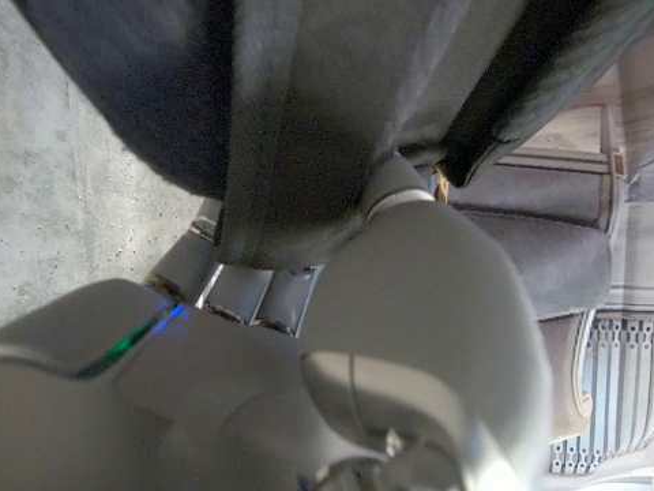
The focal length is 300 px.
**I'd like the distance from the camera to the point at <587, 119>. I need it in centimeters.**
35.0

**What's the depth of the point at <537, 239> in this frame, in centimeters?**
36.1

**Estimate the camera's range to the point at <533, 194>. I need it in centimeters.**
36.8

